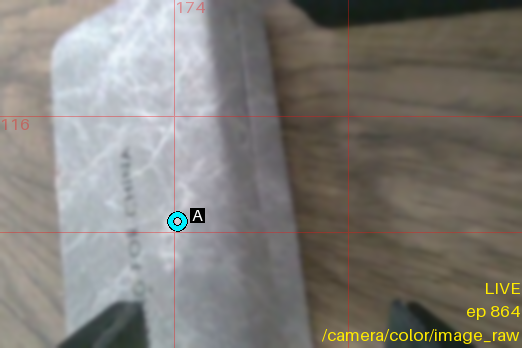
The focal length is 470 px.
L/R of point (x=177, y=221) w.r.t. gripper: left
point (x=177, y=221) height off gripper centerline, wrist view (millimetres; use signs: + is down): -9
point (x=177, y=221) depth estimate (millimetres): 115
